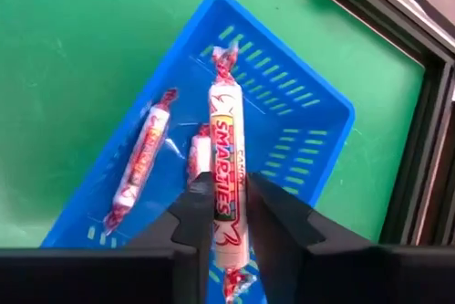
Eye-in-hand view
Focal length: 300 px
the blue bin @ (300, 112) sideways correction ... 2.1 in right.
axial distance tip to the blue bin @ (300, 112) ... 4.2 in.
the black frame rail @ (428, 158) left or right of hand ... Right.
